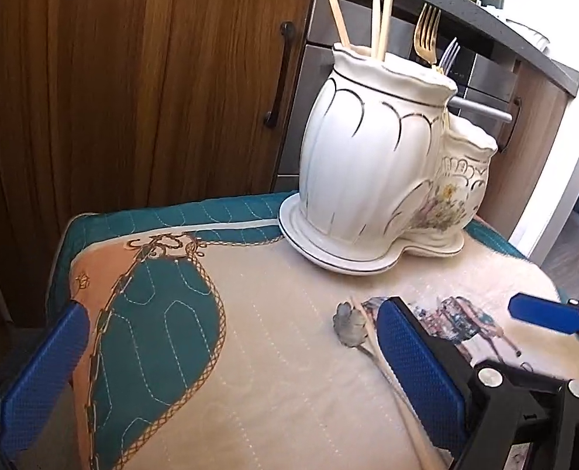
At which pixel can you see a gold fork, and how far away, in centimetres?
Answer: (426, 35), 29.1 cm
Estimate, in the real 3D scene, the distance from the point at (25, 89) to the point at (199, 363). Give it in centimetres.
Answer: 38.9 cm
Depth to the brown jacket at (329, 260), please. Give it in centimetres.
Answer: not visible
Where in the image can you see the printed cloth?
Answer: (264, 436)
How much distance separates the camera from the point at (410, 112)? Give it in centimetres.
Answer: 18.8 cm
